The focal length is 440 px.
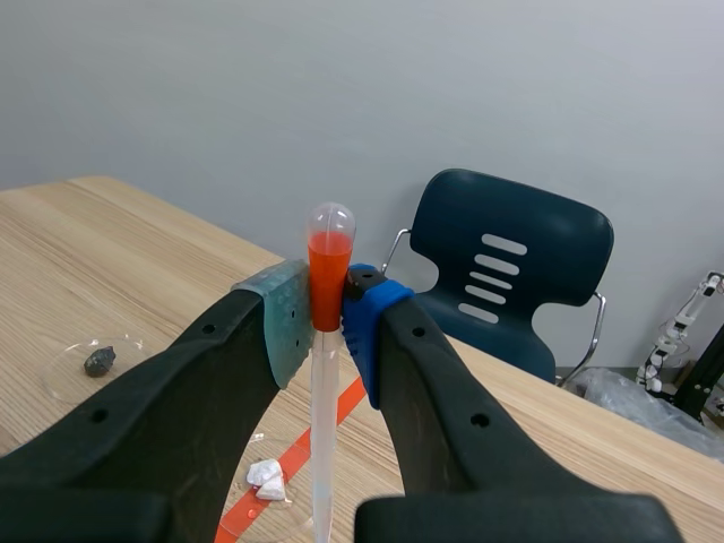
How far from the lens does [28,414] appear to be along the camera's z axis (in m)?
0.369

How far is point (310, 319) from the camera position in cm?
12.2

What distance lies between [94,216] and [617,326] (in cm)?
161.2

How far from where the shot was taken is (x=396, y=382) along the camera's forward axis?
87 mm

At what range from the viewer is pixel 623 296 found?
1.488m

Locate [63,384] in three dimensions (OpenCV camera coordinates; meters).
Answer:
(-0.280, 0.106, 0.401)

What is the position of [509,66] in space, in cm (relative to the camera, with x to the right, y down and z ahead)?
(32.5, -46.8, 101.3)

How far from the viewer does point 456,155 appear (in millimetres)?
1122

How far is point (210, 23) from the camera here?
88.2 centimetres

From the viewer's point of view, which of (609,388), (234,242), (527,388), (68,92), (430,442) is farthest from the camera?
(609,388)

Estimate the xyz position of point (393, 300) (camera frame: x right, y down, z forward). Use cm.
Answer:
(0.5, 0.7, 9.9)

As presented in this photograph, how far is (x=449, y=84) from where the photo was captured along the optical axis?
40.15 inches

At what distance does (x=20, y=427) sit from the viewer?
35.8 cm

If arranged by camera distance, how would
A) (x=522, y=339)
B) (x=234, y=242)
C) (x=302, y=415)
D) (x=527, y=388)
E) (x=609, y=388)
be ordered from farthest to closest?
(x=609, y=388) → (x=522, y=339) → (x=234, y=242) → (x=527, y=388) → (x=302, y=415)

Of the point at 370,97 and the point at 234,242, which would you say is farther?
the point at 370,97

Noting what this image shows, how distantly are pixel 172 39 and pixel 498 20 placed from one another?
27.08 inches

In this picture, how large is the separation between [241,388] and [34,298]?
533mm

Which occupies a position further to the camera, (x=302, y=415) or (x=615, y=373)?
(x=615, y=373)

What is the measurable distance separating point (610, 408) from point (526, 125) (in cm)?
99.1

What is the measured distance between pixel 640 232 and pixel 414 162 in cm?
76.4

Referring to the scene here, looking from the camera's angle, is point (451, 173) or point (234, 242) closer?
point (234, 242)

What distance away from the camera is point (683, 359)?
1624mm

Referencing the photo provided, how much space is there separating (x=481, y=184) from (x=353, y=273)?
982 millimetres
